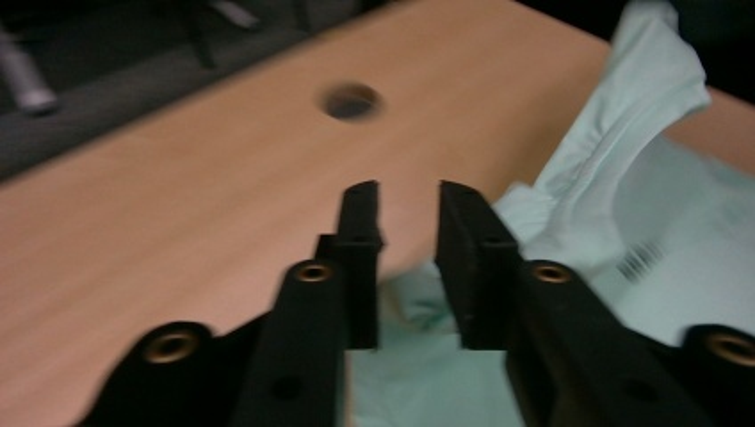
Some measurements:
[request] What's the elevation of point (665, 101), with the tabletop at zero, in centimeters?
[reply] approximately 9.2cm
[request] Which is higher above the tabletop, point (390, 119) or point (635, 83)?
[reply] point (635, 83)
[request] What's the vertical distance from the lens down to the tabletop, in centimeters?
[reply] approximately 19.0cm
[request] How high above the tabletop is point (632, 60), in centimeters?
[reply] approximately 9.7cm
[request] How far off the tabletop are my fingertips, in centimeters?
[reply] approximately 9.8cm
